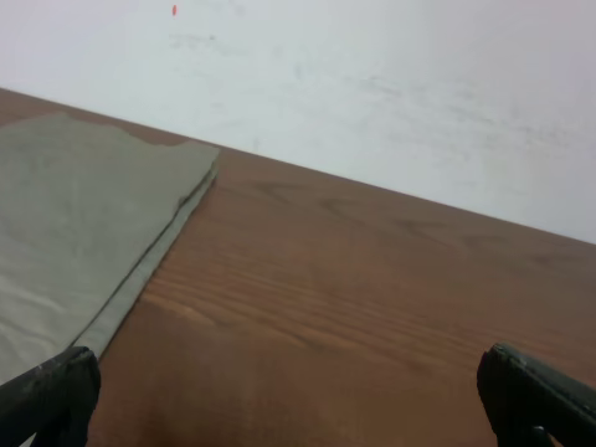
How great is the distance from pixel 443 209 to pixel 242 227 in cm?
34.0

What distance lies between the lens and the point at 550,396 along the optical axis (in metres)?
0.07

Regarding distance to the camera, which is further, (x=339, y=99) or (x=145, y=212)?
(x=339, y=99)

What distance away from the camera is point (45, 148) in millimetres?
465

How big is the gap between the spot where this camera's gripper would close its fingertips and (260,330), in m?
0.23

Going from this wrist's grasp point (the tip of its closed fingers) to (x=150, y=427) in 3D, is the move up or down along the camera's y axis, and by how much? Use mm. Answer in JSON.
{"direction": "down", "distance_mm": 87}

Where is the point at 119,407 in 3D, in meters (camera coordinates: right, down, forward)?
(-0.108, 0.111, 0.240)

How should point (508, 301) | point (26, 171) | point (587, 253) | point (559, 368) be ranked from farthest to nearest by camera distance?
point (587, 253) > point (508, 301) > point (26, 171) > point (559, 368)

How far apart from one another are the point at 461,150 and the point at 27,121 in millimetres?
594

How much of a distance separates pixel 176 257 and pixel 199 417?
0.16 m

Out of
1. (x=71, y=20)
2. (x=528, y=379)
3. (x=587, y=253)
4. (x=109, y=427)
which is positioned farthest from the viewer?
(x=587, y=253)

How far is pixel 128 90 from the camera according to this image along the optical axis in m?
0.58

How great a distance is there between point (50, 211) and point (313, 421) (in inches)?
11.96

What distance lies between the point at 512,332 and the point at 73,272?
1.347 ft

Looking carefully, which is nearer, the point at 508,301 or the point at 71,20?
the point at 508,301

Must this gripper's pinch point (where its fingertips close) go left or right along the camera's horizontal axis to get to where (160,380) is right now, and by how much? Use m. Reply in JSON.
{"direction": "left", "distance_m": 0.088}

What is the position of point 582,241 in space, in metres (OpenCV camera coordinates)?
(0.469, 0.030, 0.666)

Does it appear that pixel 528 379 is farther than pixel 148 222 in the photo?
No

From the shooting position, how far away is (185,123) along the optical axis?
59.7 centimetres

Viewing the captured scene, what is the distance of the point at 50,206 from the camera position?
38.0cm

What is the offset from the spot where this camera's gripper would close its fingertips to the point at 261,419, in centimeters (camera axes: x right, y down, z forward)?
(-2.1, 9.2, 16.3)

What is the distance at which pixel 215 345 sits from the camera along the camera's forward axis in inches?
11.69

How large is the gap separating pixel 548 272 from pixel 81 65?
702 mm

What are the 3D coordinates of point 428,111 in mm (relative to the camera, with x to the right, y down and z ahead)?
(185, -159, 571)

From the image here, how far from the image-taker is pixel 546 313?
1.481 ft

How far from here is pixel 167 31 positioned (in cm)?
53.4

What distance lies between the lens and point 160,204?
0.41m
